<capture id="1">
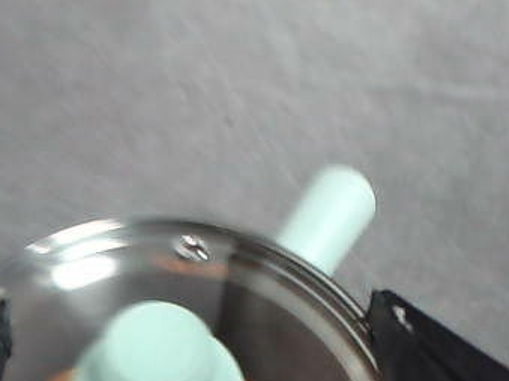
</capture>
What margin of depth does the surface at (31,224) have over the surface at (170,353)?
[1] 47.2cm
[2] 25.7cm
[2]
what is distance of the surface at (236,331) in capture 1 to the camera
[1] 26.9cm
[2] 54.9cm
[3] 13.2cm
[1]
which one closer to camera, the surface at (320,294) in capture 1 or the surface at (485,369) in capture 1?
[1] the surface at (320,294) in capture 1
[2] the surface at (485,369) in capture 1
[2]
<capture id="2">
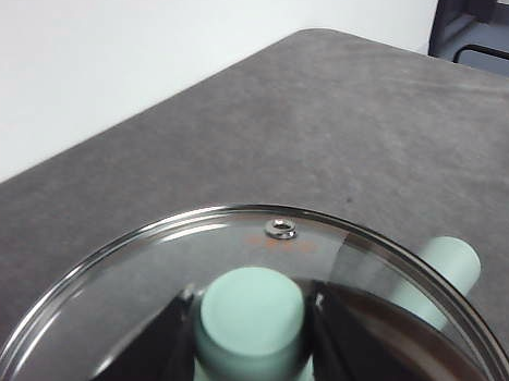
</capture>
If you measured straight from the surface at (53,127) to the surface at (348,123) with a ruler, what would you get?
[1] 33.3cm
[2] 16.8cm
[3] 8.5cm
[1]
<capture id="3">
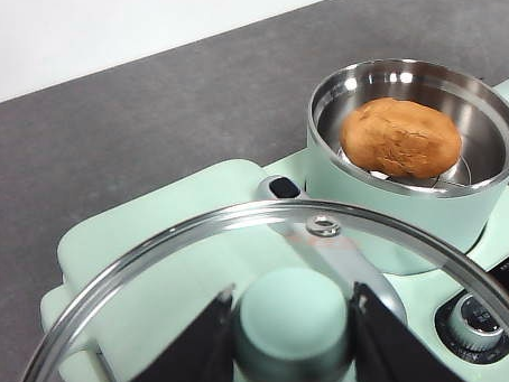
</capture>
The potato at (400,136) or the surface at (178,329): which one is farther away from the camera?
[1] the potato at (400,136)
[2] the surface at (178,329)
[1]
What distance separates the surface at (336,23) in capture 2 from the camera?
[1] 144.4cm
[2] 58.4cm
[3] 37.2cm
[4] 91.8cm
[4]
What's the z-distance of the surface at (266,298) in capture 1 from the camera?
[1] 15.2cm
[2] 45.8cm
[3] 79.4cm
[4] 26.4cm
[4]
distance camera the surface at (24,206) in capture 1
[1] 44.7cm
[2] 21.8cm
[1]
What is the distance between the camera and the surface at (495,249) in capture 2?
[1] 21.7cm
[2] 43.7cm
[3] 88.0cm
[2]
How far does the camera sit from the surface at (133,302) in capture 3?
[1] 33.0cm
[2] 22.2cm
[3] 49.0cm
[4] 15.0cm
[1]
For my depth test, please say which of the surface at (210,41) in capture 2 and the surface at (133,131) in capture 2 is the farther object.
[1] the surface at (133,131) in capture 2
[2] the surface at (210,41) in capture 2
[2]
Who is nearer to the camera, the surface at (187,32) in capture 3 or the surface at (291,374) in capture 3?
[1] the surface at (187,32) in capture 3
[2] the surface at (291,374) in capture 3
[2]
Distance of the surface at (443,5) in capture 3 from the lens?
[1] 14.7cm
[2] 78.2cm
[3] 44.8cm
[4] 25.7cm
[2]
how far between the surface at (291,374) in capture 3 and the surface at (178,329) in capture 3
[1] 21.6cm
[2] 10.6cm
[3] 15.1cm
[1]
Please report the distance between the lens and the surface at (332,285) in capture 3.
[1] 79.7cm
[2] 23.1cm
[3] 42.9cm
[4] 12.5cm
[4]
